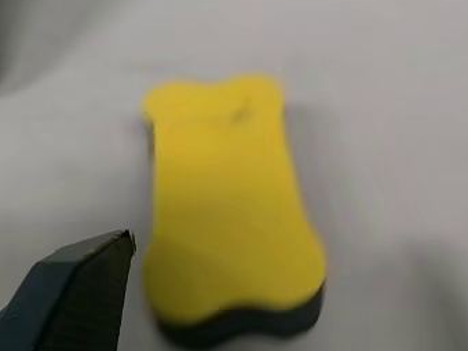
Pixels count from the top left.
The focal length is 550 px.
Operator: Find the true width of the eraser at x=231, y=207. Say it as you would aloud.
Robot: Three centimetres.
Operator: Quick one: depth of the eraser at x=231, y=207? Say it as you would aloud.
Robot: Eleven centimetres.
